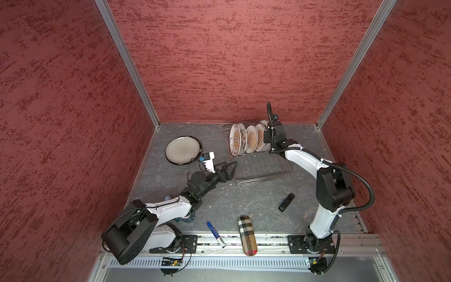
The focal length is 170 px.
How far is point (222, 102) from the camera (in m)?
1.135
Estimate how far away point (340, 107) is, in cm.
106.2
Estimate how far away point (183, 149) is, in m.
1.062
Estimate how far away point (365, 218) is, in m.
0.854
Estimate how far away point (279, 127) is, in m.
0.729
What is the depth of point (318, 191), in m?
0.539
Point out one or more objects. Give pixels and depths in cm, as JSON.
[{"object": "white grey line plate", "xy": [182, 150], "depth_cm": 106.3}, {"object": "dark rimmed cream plate", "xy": [182, 150], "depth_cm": 106.2}, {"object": "black usb stick", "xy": [282, 207], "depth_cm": 83.7}]
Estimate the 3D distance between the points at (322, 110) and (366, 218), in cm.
70.1
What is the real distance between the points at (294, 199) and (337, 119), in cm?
60.4
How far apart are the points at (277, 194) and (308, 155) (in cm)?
39.4
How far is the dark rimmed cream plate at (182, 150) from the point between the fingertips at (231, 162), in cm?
40.7
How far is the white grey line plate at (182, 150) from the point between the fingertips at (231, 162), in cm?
40.8
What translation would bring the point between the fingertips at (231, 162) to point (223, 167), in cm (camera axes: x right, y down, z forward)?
-3.3, 0.6, -9.7
